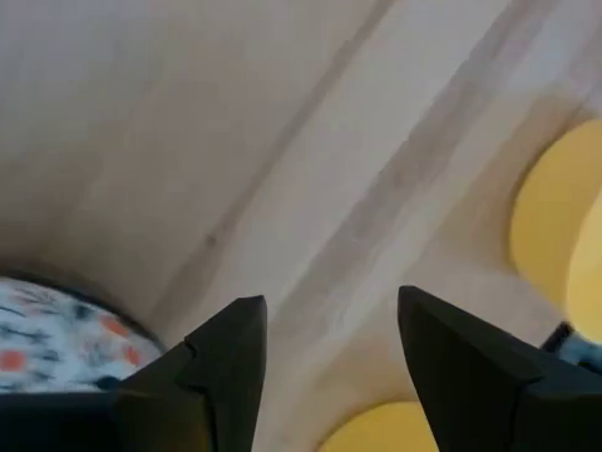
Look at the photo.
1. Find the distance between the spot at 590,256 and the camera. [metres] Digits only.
0.242
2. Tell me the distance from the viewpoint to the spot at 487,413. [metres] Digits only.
0.066
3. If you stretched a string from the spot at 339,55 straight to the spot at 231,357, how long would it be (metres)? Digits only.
0.132
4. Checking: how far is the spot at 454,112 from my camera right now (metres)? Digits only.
0.191
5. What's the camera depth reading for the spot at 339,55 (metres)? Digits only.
0.162
